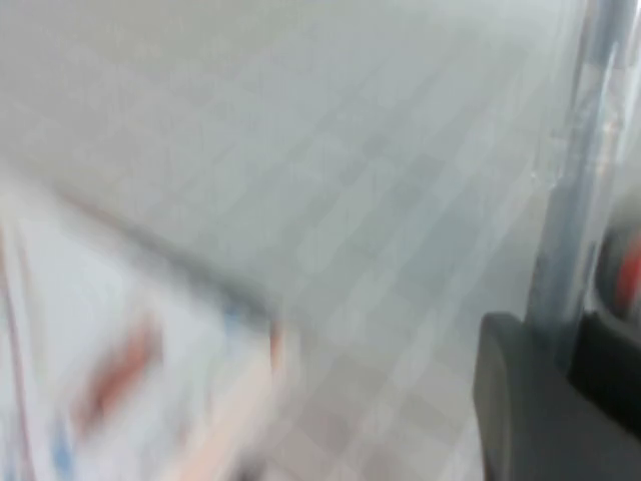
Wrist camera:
(1) Tell me: the spot at (116, 64) or the spot at (253, 274), which is nearer the camera?
Solution: spot at (253, 274)
(2) Roughly how far is the spot at (116, 64) from the spot at (201, 456) in the actual scene? Give it in cm. No need to be exact. Leave out the unit.
Solution: 42
(3) Work out whether the spot at (560, 32) or the spot at (453, 264) is the more distant one.
Solution: spot at (560, 32)
